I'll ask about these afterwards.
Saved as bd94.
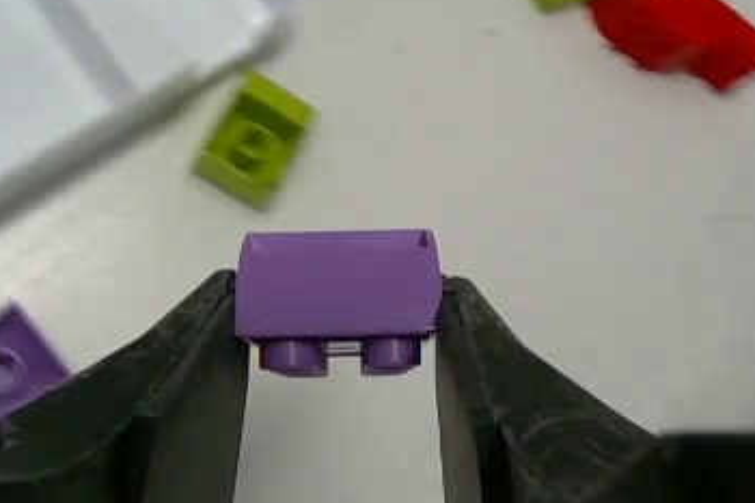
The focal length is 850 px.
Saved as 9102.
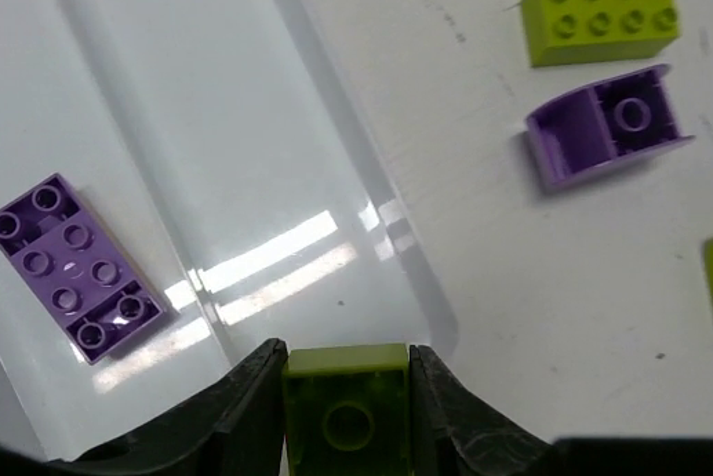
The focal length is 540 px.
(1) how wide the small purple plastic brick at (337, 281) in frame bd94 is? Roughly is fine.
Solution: The small purple plastic brick at (337, 281) in frame bd94: about 2 cm.
